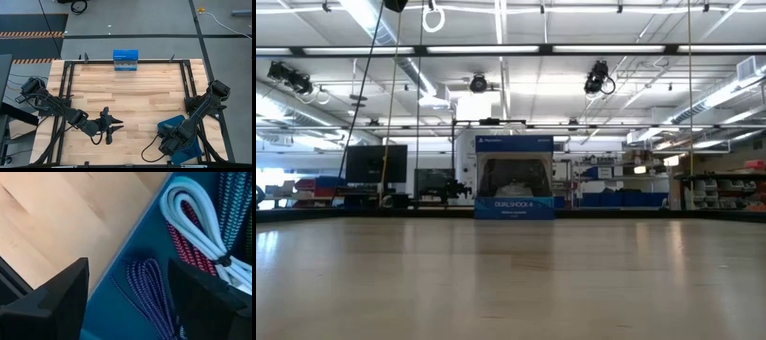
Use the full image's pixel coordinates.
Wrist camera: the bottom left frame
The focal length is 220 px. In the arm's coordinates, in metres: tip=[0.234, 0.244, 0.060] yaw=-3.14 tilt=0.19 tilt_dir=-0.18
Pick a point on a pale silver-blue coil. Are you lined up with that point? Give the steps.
Pale silver-blue coil: pixel (202, 230)
Spot straight below the gripper: (140, 224)
Error right in the image ≈ 0.043 m
Error up in the image ≈ 0.004 m
Image right, in the arm's axes = (cos(yaw), sin(yaw)) = (cos(-3.14), sin(-3.14)) = (-1.000, -0.002)
Image up, in the arm's axes = (-sin(yaw), cos(yaw)) = (0.002, -1.000)
Move = error right · image right + error up · image up = 0.043 · (-1.000, -0.002) + 0.004 · (0.002, -1.000) = (-0.043, -0.004) m
New position = tip + move = (0.234, 0.244) + (-0.043, -0.004) = (0.191, 0.240) m
Distance to move = √((-0.043)² + (-0.004)²) = 0.043 m
Lined up (within 0.02 m)? 0.043 ≥ 0.02, so no
